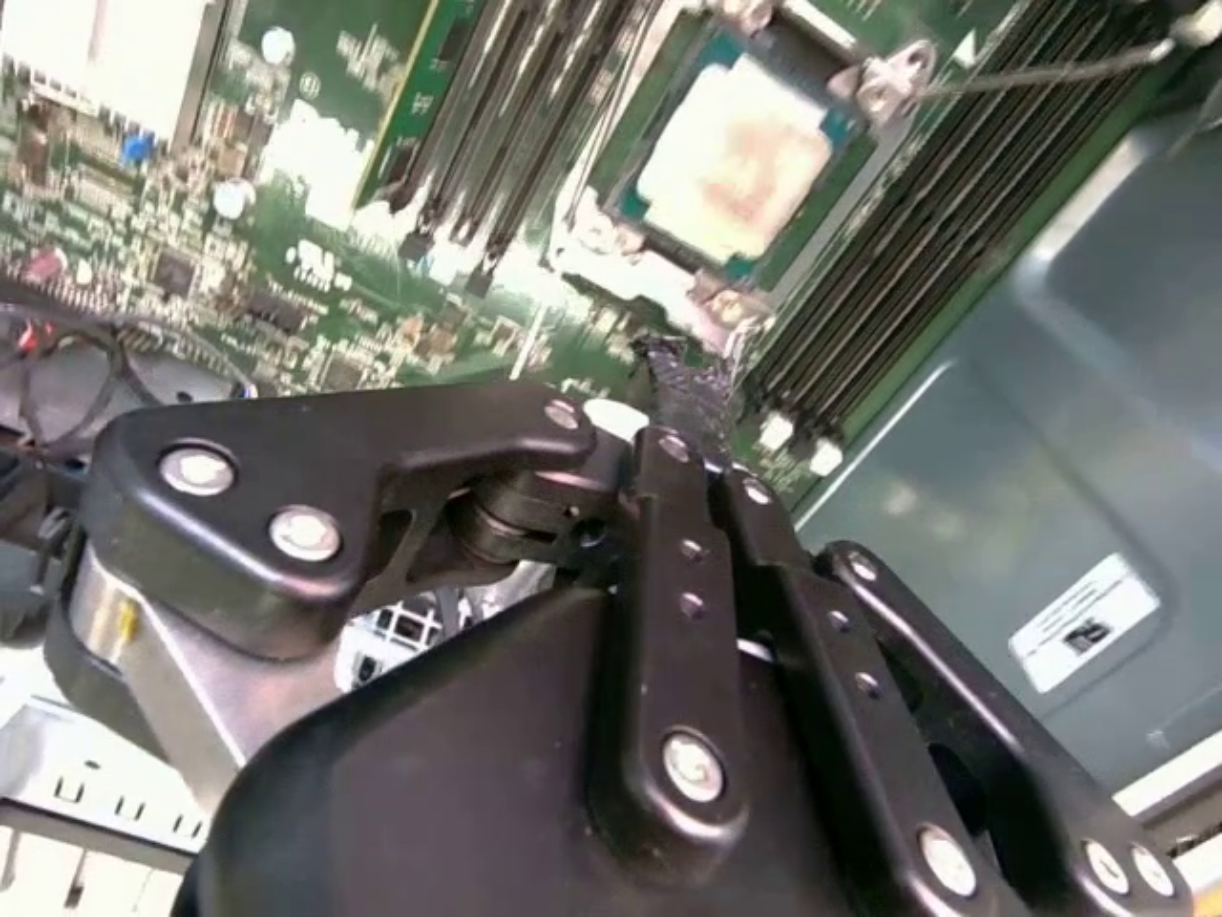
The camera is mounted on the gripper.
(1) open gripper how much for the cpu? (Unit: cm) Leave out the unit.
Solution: 4.3
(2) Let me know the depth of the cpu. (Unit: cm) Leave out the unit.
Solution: 20.7
